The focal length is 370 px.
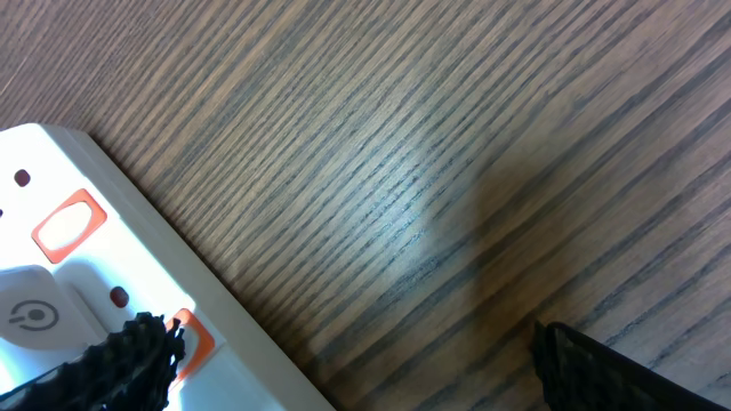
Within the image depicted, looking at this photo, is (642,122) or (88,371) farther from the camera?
(642,122)

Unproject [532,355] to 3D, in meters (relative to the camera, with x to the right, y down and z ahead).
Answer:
(0.047, 0.042, 0.102)

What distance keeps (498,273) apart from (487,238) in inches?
0.41

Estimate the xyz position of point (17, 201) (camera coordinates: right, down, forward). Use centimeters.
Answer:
(-11.4, -0.1, 12.2)

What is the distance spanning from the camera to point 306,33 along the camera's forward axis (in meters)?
0.123

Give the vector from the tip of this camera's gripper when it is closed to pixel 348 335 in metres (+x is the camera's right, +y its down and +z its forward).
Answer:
(-0.004, 0.007, 0.022)

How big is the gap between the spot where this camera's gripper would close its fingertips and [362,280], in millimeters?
24

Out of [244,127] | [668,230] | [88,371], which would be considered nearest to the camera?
[88,371]

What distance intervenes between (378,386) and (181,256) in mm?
77

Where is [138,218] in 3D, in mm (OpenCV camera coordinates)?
(-76, 5, 124)

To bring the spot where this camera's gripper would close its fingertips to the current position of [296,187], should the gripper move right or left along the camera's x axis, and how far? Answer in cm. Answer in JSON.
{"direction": "left", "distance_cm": 2.2}

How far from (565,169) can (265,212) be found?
93 mm

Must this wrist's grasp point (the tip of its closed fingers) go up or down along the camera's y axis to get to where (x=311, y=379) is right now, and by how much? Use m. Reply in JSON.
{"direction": "down", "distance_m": 0.022}

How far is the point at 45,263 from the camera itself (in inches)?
4.56

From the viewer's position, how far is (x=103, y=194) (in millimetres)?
122

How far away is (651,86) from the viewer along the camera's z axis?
0.097 metres

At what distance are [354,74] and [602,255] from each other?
0.089 metres

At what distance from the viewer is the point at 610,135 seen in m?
0.099

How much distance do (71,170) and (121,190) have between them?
16 millimetres

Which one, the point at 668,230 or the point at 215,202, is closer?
the point at 668,230

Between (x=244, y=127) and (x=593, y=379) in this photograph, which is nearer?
(x=593, y=379)

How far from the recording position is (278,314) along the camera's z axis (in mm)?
123

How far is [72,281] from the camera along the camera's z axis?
11.3cm

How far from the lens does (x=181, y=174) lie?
0.134 m

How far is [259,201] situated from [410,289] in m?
0.058

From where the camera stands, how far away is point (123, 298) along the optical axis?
0.111m

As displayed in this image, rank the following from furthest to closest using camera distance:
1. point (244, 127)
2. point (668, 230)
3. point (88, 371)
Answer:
point (244, 127), point (668, 230), point (88, 371)
